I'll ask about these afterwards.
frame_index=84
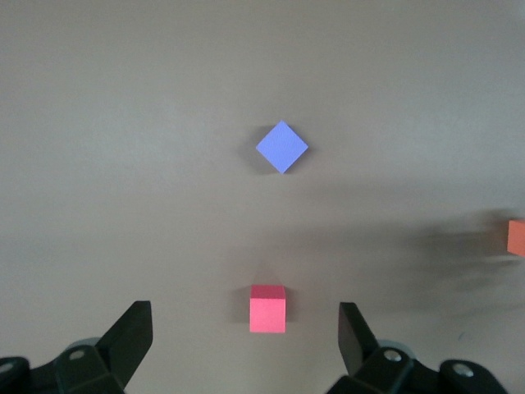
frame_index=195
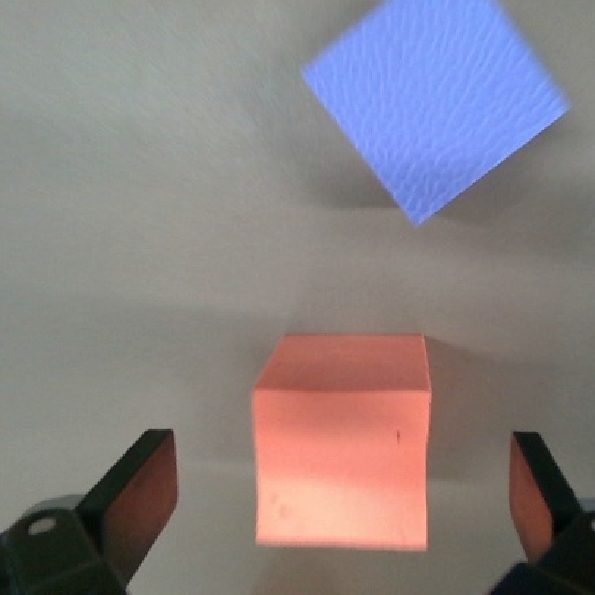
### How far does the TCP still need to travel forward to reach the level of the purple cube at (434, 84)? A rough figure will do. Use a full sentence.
Along where the gripper points, the separation between its tips and the purple cube at (434, 84) is 2 centimetres.

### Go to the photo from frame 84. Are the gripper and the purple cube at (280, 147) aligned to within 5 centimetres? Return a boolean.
false

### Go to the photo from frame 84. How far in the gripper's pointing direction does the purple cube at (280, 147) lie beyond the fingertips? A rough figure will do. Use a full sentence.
Measured along the approach axis, the fingertips are short of the purple cube at (280, 147) by 35 centimetres.

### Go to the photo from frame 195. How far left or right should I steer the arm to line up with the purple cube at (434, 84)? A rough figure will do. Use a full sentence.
I need to move sideways to line up with the purple cube at (434, 84), and the move is 3 centimetres to the right.

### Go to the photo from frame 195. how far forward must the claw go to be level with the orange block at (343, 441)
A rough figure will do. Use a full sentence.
The approach depth from the fingertips to the orange block at (343, 441) is about 4 centimetres.

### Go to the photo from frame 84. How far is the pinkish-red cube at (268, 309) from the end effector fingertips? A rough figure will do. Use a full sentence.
The gap between the jaw tips and the pinkish-red cube at (268, 309) is about 39 centimetres.

